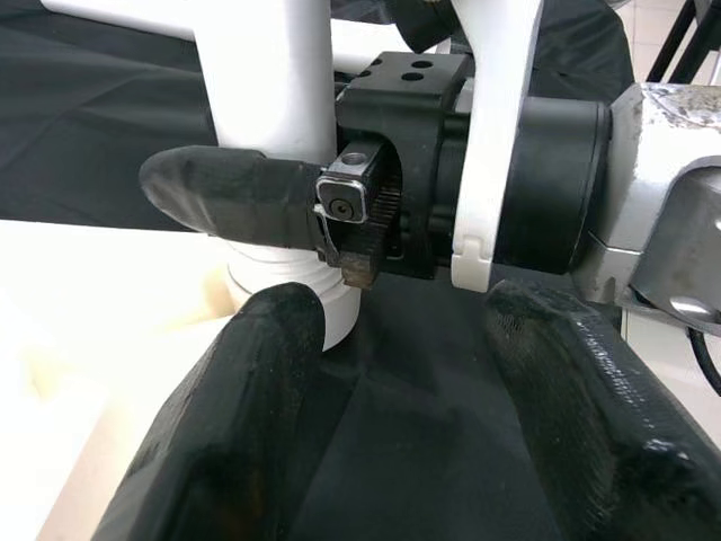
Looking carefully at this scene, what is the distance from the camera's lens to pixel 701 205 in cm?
9.2

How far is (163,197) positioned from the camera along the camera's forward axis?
5.02 inches

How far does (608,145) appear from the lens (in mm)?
102

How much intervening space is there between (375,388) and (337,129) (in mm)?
104

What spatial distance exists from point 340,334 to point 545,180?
0.344 ft

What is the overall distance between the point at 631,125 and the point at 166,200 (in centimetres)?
11.7

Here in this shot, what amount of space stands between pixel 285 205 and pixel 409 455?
0.107 meters

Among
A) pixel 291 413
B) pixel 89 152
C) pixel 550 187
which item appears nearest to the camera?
pixel 291 413

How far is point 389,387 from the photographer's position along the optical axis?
0.606ft

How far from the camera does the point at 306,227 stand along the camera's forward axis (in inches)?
4.51

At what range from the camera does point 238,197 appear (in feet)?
0.379

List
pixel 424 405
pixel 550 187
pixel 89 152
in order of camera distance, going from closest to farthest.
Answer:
pixel 550 187, pixel 424 405, pixel 89 152

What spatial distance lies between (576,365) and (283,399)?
44mm

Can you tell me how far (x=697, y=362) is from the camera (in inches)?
7.31

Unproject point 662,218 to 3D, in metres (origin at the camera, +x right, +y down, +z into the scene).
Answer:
(0.064, -0.011, 0.097)

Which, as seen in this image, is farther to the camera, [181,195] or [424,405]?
[424,405]

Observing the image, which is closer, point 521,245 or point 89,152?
point 521,245

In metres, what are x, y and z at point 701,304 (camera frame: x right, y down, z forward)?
(0.074, 0.008, 0.099)

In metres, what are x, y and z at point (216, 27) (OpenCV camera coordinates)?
(-0.035, -0.058, 0.109)

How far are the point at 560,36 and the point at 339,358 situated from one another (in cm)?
37.6

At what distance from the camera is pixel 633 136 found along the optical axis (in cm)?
9.3

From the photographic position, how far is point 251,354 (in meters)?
0.067
